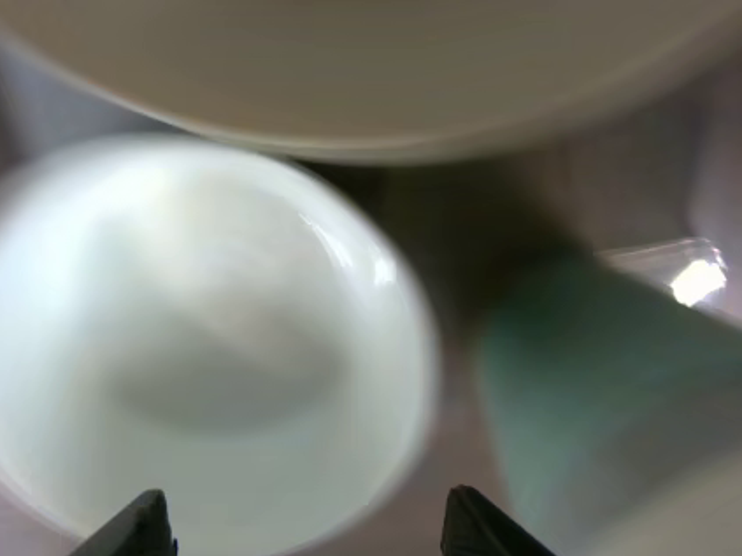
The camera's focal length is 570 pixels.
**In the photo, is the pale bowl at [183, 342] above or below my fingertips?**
above

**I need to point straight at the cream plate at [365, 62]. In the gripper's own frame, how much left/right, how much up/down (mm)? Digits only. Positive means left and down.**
-16, -66

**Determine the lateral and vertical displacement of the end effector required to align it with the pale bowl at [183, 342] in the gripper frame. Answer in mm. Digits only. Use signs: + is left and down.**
46, 26

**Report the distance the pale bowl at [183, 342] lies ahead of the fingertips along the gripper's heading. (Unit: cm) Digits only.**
10.8

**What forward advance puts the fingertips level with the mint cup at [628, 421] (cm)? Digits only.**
1.5

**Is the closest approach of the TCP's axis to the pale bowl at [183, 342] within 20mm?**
no

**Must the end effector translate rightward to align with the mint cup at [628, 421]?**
yes

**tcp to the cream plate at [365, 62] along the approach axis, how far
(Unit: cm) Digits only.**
10.8

